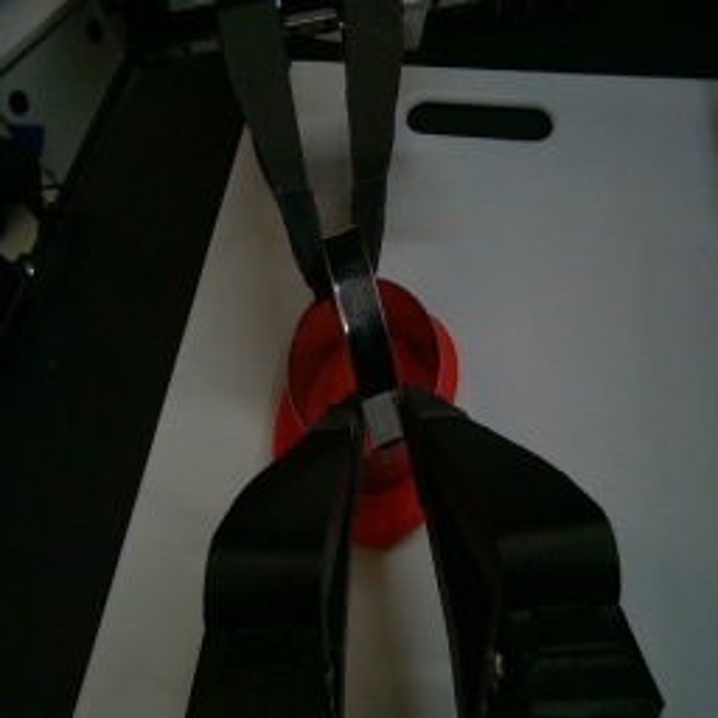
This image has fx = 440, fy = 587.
For the spot at pixel (x=211, y=368) and the spot at pixel (x=133, y=562), which is farther from the camera? spot at pixel (x=211, y=368)
Depth of the spot at pixel (x=638, y=26) from the viewer? Give it in cm. Number only. 26.8
Is the spot at pixel (x=211, y=413) in excess of 48 cm from the lens? no
I want to know how far the spot at pixel (x=422, y=298) is from the camera. Give it in cm. Number only. 21.0
Where along the depth axis is the spot at pixel (x=122, y=321), counting from the camera? Give it in cm. Number only. 22.1
Does the spot at pixel (x=388, y=256) sit beyond the 9 cm mark from the camera? yes
